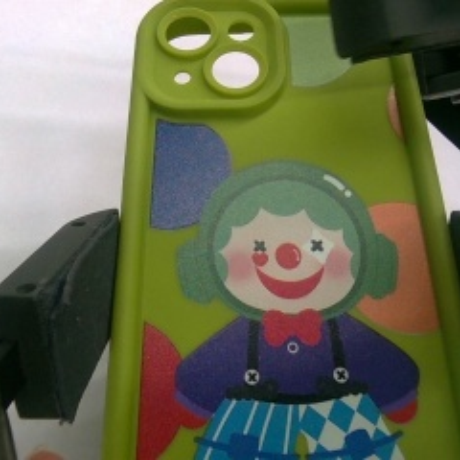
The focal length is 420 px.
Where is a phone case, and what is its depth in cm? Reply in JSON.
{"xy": [292, 353], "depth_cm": 7.6}
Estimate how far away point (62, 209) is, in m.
0.17
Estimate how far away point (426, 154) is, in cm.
8.6
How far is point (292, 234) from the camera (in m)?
0.08
